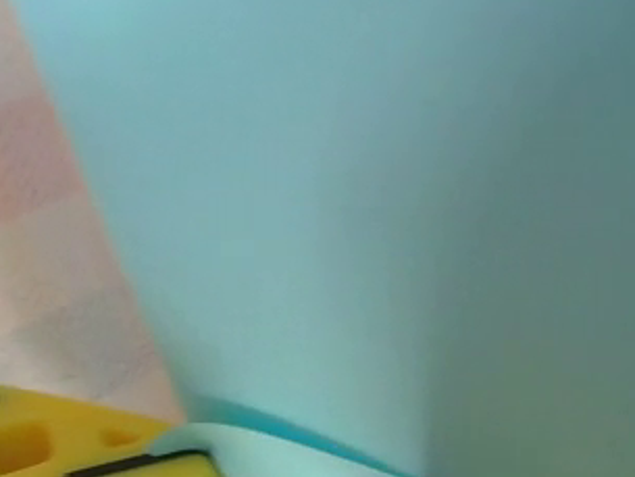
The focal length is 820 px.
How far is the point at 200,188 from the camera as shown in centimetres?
10.9

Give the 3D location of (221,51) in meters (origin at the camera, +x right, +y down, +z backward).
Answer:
(-0.010, -0.021, -0.093)

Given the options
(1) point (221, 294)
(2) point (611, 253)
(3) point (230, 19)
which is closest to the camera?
(2) point (611, 253)

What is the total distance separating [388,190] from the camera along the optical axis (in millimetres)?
80

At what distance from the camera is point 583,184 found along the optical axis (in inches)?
2.40

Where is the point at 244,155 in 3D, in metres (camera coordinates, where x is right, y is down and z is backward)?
(-0.008, -0.010, -0.098)

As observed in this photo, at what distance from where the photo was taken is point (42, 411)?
0.136 metres

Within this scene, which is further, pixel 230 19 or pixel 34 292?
pixel 34 292

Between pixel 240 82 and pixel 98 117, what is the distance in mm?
39

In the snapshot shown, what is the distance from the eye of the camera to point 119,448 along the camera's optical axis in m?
0.130

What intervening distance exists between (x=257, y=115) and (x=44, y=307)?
10.3 cm

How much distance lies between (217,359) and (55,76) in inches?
1.97

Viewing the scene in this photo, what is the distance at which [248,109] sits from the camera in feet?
0.306

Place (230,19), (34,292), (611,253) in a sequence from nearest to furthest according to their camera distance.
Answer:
1. (611,253)
2. (230,19)
3. (34,292)

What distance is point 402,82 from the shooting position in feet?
0.239

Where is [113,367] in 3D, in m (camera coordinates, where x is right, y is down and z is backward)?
(-0.038, 0.025, -0.160)

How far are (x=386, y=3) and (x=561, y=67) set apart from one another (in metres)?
0.019

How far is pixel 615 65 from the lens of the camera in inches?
2.17

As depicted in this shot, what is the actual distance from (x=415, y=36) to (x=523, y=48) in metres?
0.012

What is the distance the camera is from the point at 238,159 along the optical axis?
9.9 centimetres

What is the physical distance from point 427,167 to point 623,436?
2.9 centimetres

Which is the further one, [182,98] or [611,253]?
[182,98]

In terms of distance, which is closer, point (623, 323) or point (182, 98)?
point (623, 323)
